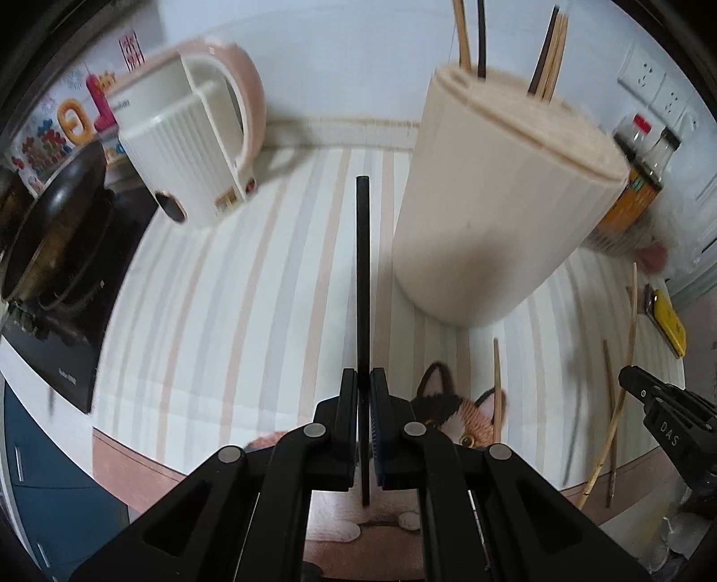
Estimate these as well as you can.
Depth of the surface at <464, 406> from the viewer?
About 8.6 in
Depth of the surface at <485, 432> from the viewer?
About 8.2 in
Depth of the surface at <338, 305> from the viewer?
About 10.0 in
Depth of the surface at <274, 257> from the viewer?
About 10.8 in
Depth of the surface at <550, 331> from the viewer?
About 10.1 in
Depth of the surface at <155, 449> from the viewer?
About 7.5 in
